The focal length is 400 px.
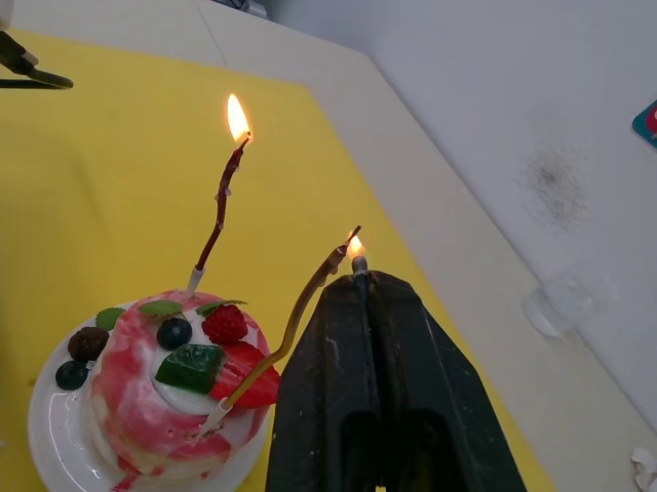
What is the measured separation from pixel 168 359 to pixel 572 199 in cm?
56.8

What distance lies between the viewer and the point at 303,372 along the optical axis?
0.064 meters

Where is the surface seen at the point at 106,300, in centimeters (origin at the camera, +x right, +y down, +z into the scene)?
(-13.7, 3.6, 24.5)

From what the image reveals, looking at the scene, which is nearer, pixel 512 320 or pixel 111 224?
pixel 111 224

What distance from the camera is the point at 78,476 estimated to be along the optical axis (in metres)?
0.183

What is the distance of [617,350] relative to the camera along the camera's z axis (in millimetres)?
525

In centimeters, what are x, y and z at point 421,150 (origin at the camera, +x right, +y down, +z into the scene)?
(14.9, -14.9, 64.4)

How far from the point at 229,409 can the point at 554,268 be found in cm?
55.2

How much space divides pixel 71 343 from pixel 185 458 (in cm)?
8.0

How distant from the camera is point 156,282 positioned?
269 millimetres

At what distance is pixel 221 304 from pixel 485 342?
343 millimetres

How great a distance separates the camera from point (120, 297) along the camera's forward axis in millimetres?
251

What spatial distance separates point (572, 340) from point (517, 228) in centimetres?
17.4

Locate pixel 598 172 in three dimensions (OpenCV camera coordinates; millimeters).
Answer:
(357, -93, 523)

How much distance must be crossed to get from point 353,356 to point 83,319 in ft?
0.738

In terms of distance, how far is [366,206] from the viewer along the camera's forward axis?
1.522 feet

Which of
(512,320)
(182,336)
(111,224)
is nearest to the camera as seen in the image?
(182,336)

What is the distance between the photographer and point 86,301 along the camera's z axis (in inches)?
9.41

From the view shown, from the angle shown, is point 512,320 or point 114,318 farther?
point 512,320

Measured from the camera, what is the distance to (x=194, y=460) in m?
0.164

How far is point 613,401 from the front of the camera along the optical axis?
0.505 m

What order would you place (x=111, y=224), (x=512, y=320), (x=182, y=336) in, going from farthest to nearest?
(x=512, y=320), (x=111, y=224), (x=182, y=336)

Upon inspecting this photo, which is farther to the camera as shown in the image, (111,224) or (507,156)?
(507,156)
